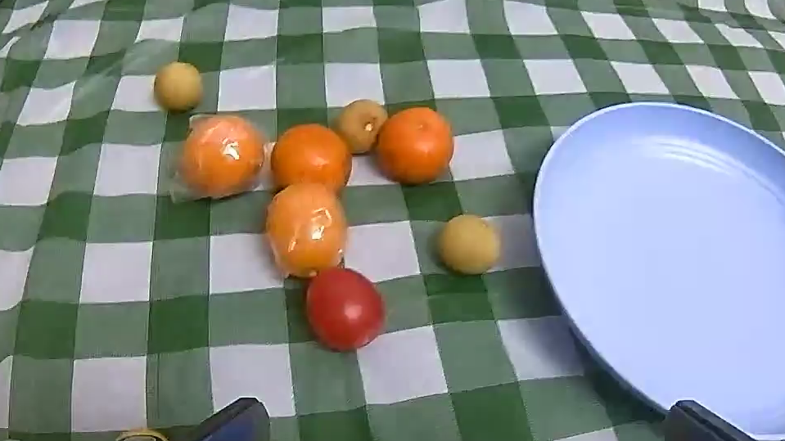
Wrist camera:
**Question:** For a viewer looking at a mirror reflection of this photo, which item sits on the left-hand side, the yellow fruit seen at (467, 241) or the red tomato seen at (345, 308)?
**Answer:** the yellow fruit

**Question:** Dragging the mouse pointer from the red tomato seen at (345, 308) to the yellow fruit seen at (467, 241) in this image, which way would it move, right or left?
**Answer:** right

